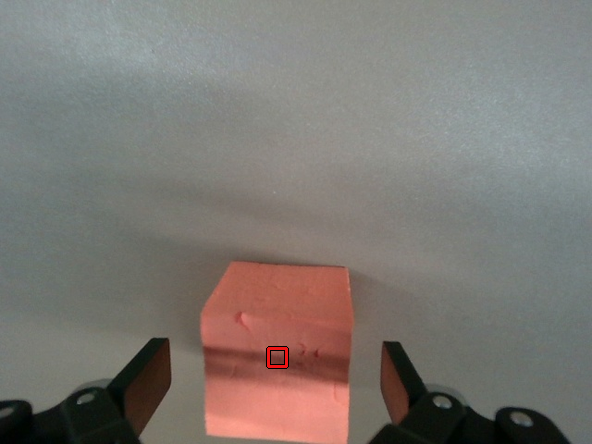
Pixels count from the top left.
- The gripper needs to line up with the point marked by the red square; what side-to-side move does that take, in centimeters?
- Right: 0.2 centimeters
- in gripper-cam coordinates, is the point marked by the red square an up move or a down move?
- Up
